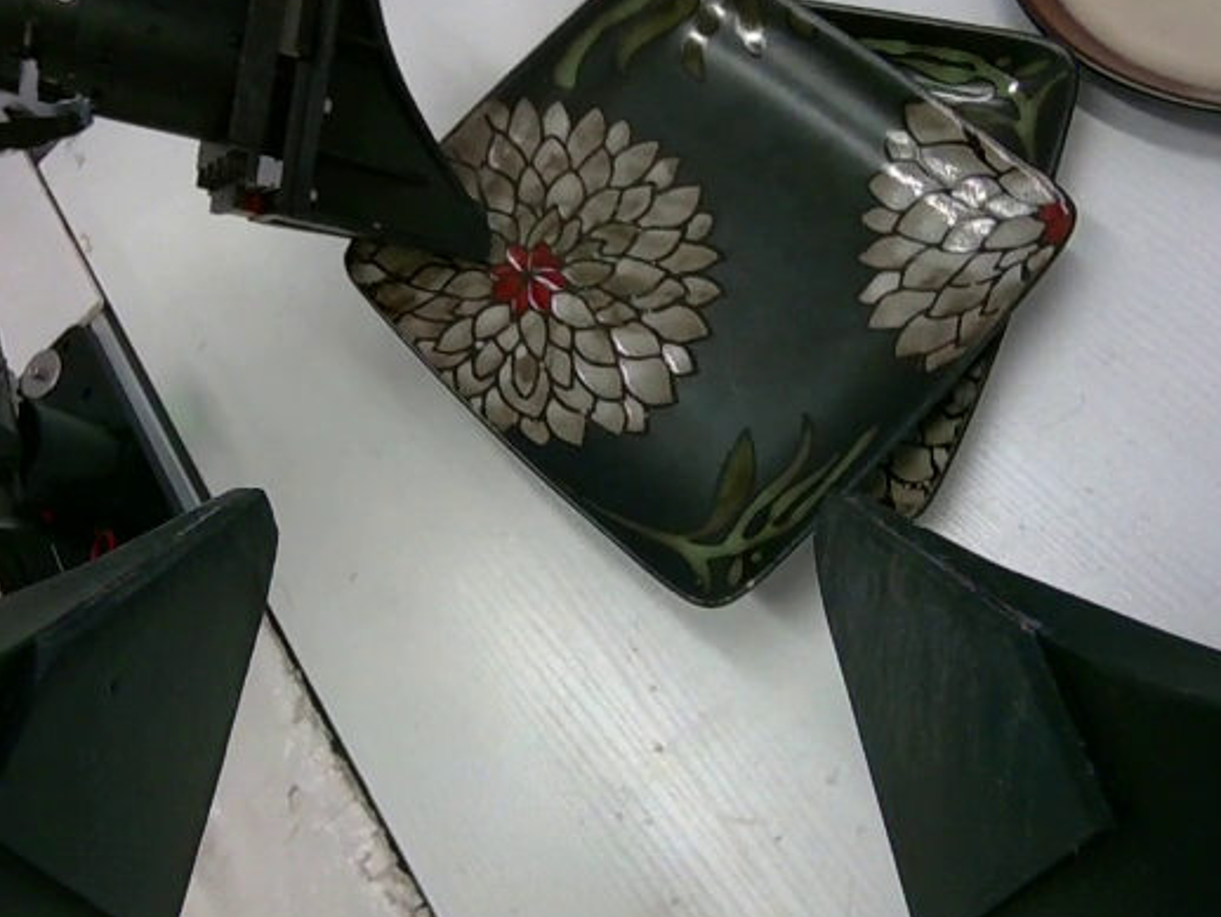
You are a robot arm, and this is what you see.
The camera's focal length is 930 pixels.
Input: Edge to edge, how wide is the black floral square plate near (x=764, y=248) in inches? Roughly is fine. Number only.
Output: 8
